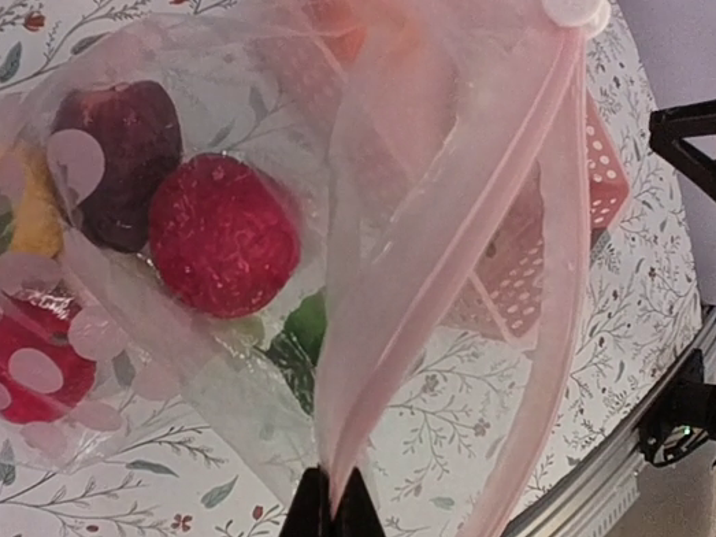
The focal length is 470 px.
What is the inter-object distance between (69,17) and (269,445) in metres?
0.326

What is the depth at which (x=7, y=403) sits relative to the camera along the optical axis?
6.84 inches

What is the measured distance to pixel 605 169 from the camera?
14.64 inches

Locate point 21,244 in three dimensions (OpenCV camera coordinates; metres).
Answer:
(-0.159, -0.010, 0.182)

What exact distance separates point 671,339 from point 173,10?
687 millimetres

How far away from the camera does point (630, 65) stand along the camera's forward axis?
53.4 centimetres

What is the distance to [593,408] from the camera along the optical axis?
18.00 inches

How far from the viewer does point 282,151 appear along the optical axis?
29.6cm

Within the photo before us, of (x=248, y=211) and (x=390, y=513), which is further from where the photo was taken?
(x=390, y=513)

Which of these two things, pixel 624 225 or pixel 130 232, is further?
pixel 624 225

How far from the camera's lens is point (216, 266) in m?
0.184

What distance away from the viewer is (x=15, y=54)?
0.229m

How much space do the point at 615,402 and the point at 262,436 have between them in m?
0.412

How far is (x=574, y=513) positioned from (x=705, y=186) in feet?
1.316

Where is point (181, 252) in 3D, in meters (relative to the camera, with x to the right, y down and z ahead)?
(-0.073, -0.006, 0.184)

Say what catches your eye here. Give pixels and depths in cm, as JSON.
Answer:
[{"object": "zip-top bag", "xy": [238, 200], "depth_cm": 18.6}]

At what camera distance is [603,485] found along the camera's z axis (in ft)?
1.541

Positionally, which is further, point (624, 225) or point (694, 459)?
point (694, 459)
